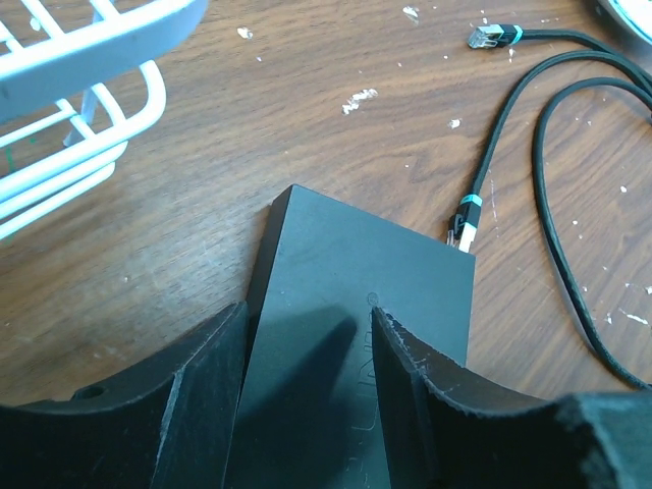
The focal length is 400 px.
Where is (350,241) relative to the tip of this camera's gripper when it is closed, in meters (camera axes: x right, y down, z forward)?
(0.016, -0.027, 0.014)

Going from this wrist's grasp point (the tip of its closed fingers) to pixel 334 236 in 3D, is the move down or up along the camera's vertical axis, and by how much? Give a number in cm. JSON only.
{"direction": "up", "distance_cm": 2.9}

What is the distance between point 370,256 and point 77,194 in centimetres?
10.7

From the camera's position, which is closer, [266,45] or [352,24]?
[266,45]

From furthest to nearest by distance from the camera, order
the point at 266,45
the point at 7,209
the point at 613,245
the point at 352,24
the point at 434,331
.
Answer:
the point at 613,245 → the point at 352,24 → the point at 266,45 → the point at 434,331 → the point at 7,209

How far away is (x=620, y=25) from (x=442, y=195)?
0.920 ft

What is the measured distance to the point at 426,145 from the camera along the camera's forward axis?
231 mm

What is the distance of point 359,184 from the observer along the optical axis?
0.204m

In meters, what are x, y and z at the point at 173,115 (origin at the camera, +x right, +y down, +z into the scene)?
(-0.067, -0.056, 0.167)

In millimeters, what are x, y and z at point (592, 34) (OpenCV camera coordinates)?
(231, -190, 350)

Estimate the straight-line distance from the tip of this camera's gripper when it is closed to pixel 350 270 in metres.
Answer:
0.025

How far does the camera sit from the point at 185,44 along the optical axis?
0.176 meters

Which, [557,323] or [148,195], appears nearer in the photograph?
[148,195]

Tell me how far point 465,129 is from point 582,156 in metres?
0.124

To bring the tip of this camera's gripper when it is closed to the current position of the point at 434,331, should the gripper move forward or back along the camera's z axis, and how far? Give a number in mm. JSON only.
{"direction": "forward", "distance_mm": 24}

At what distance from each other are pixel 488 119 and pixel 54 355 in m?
0.264

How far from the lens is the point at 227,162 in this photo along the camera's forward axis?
174mm

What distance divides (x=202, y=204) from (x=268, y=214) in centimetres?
2.9

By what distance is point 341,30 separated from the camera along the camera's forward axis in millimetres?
219

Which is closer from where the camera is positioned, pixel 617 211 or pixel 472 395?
pixel 472 395

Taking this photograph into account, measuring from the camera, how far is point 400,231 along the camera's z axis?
175 millimetres

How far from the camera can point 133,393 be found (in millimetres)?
70

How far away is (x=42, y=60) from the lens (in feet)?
0.151

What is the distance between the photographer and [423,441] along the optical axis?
0.240ft

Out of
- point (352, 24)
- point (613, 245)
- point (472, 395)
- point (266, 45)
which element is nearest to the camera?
point (472, 395)

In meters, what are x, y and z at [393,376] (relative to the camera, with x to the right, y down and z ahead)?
(0.016, 0.033, 0.101)

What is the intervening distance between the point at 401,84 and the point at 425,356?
0.602ft
